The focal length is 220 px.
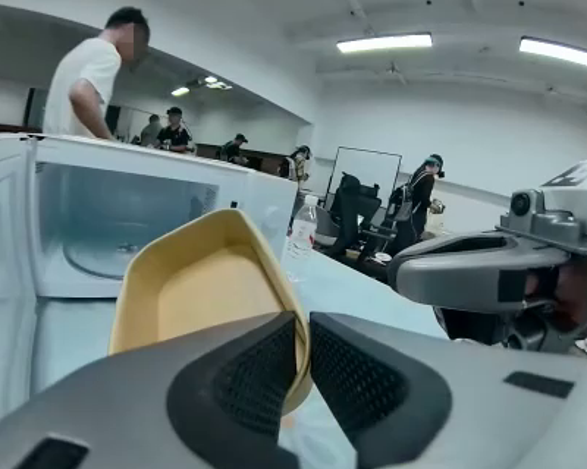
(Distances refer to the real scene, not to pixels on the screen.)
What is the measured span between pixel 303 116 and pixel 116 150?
4150 millimetres

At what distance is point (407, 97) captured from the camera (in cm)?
299.3

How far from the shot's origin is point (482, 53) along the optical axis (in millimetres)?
1821

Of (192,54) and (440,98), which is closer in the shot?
(192,54)

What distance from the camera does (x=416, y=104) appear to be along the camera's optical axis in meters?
2.932

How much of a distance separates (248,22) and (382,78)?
2.381 m

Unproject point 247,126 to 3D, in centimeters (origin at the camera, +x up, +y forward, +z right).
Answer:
(258.4, 490.7, -114.3)

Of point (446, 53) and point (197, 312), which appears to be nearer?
point (197, 312)

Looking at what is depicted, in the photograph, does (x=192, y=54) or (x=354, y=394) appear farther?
(x=192, y=54)

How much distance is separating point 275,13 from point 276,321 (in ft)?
13.454

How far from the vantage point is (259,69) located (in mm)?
2799

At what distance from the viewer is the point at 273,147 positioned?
454.7 centimetres

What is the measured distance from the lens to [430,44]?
1653 mm

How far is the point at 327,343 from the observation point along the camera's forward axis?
0.096 meters

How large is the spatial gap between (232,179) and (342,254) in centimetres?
168.4

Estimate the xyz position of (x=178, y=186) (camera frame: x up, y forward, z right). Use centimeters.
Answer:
(11.6, 52.4, -29.5)

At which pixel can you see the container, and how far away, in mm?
[201,285], 178 mm

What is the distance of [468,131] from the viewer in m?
2.511
